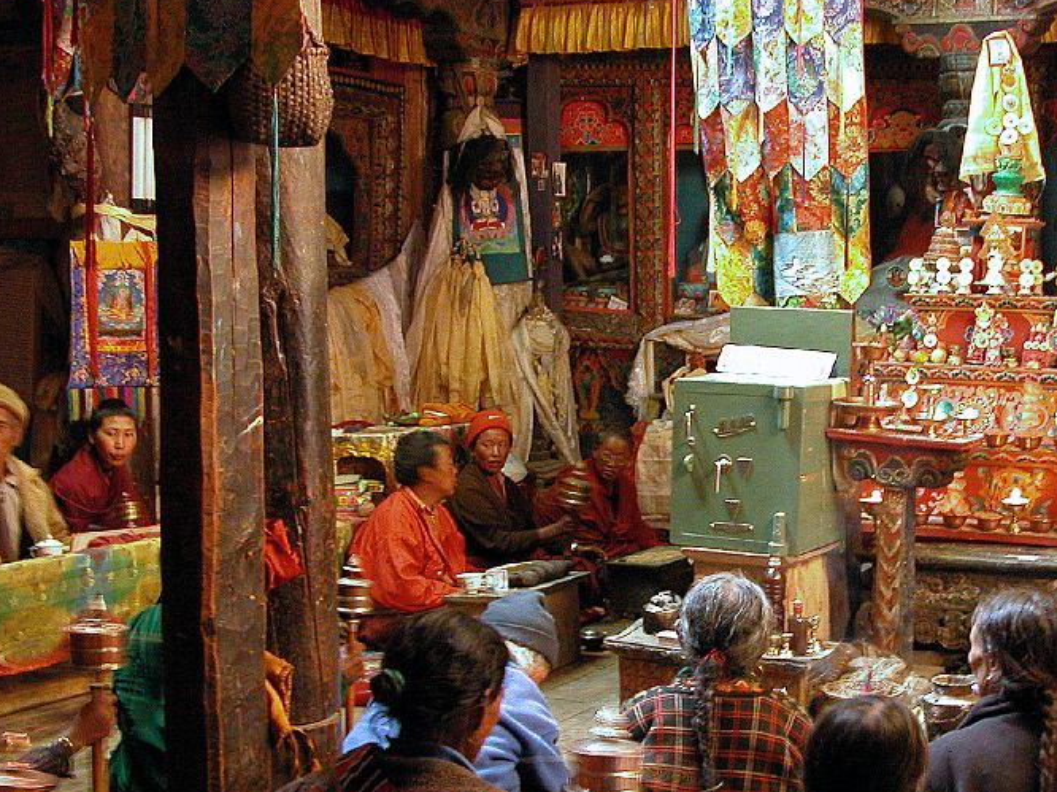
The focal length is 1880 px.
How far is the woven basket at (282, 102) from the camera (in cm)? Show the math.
Edges: (226, 96), (334, 96)
Actual size: about 22.1 cm
Size in the image = 334 - 226 = 108 px
Depth = focal length * actual size / size in the image = 1880 * 22.1 / 108 = 384.7 cm
